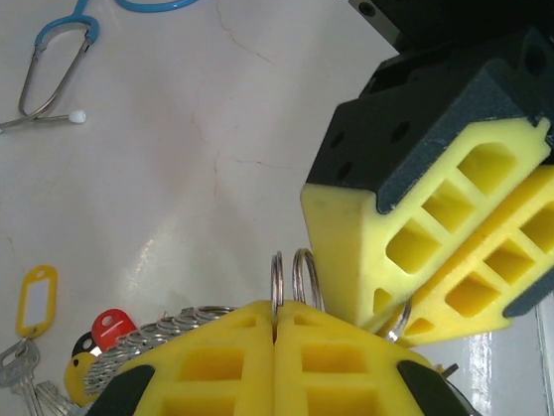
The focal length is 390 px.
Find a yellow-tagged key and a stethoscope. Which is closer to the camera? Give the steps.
Yellow-tagged key: at (36, 311), depth ≈ 24.3 cm
Stethoscope: at (77, 19), depth ≈ 44.1 cm
Comparison: 24.3 < 44.1
Closer to the camera: yellow-tagged key
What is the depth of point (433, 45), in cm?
10.7
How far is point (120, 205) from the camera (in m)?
0.290
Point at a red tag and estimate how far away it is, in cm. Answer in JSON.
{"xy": [113, 324], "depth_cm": 22.8}
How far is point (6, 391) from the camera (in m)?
0.218
